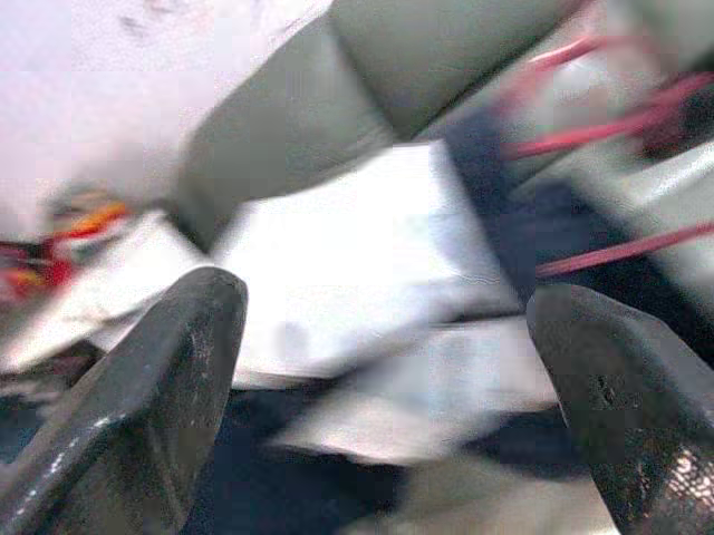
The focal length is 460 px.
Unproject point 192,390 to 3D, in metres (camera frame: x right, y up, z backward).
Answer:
(-0.026, -0.019, -0.067)

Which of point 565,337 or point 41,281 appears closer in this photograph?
point 565,337

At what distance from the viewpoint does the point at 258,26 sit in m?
1.015

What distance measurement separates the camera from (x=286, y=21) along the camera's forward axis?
100.6 cm

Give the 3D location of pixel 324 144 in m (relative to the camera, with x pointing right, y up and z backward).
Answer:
(-0.081, 0.258, -0.944)

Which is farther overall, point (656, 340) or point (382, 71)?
point (382, 71)

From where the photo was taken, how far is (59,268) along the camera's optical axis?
87.5cm

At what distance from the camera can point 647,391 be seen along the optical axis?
64 mm

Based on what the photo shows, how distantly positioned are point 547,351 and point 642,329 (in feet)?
0.088

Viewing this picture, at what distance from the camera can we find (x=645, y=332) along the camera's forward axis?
70 millimetres

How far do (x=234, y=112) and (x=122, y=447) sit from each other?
0.967m

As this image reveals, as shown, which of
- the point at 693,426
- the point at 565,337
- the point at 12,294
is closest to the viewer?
the point at 693,426

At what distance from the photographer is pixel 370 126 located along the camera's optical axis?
37.73 inches

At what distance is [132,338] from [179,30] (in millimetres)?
1167

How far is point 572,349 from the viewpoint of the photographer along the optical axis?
0.085m

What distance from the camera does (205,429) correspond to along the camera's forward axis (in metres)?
0.074

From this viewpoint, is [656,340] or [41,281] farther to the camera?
[41,281]

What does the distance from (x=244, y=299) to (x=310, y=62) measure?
0.940 metres

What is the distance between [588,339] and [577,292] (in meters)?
0.013

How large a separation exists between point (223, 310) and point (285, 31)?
1091 millimetres

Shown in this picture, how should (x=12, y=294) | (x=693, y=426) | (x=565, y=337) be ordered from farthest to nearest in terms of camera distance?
(x=12, y=294)
(x=565, y=337)
(x=693, y=426)

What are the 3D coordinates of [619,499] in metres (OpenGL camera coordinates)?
(0.040, -0.036, -0.070)

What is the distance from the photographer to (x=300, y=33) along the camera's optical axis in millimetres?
923
